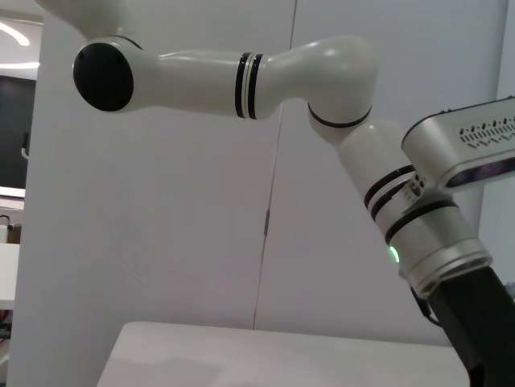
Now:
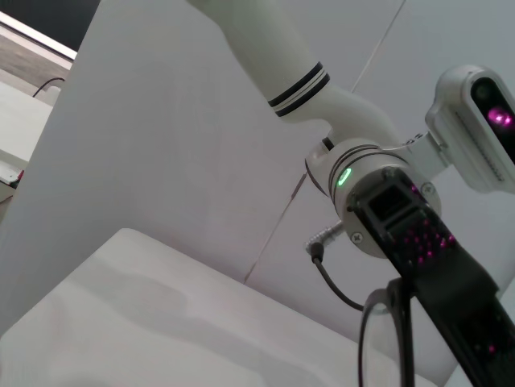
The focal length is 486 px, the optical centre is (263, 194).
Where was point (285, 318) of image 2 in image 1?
[302, 344]
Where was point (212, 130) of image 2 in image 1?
[174, 203]
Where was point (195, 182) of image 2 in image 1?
[176, 255]
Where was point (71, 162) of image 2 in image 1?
[55, 281]
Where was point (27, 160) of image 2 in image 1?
[12, 298]
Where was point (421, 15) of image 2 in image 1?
[313, 44]
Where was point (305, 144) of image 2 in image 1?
[260, 185]
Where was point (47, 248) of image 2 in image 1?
[61, 371]
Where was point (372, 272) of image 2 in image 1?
[360, 273]
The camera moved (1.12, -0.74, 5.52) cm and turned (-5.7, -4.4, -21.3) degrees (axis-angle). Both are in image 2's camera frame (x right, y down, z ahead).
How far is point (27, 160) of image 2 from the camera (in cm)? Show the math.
Same point in image 1: (12, 298)
Lens distortion: small
Corrected for the turn = (12, 298) rotated by (5.7, 4.4, 21.3) degrees = (48, 160)
Parallax in x = 48 - 27 = 21 px
Pixels from centre = 48 - 263 = -215 px
Depth = (focal length · move right - pixels from centre · move ahead) / parallax = (486 · 1.12 - (-215) · 5.52) / 21 = (544.32 - (-1186.8)) / 21 = 1731.12 / 21 = 82.4 cm
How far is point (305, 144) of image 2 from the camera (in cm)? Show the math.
Same point in image 1: (260, 185)
Lens distortion: small
Corrected for the turn = (260, 185) rotated by (5.7, 4.4, 21.3) degrees = (309, 144)
Parallax in x = 309 - 305 = 4 px, too small to triangulate
Depth ≈ 73.7 cm
